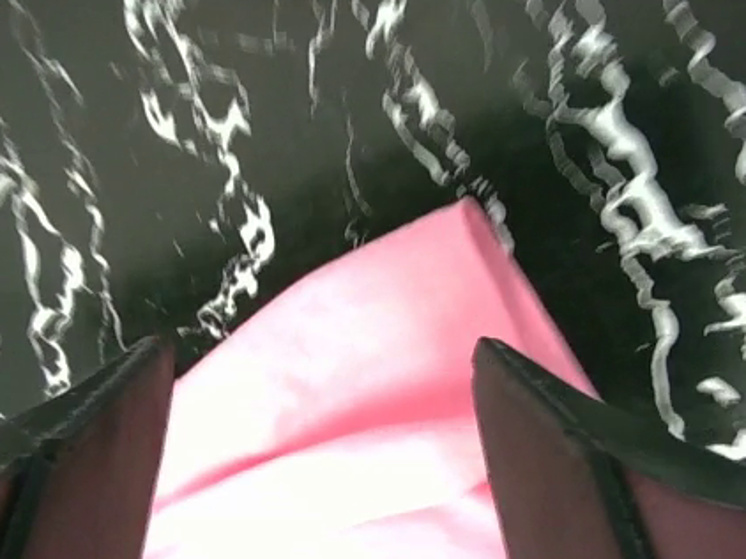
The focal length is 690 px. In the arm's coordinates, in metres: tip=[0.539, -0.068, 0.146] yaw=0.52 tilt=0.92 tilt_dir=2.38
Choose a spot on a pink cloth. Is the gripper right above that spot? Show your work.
Pink cloth: pixel (324, 545)
Going straight down, the gripper lands at: (441, 315)
Gap right in the picture ~ -0.054 m
Gap up in the picture ~ -0.102 m
Picture right, in the arm's axes = (cos(yaw), sin(yaw)) = (cos(0.52), sin(0.52)) = (0.868, 0.497)
Picture up, in the arm's axes = (-sin(yaw), cos(yaw)) = (-0.497, 0.868)
Move = gap right * picture right + gap up * picture up = -0.054 * (0.868, 0.497) + (-0.102) * (-0.497, 0.868) = (0.004, -0.115) m
Target = tip + move = (0.539, -0.068) + (0.004, -0.115) = (0.543, -0.183) m
Distance to move = sqrt(0.004**2 + (-0.115)**2) = 0.115 m
Lined up (within 0.02 m)? 0.115 >= 0.02, so no
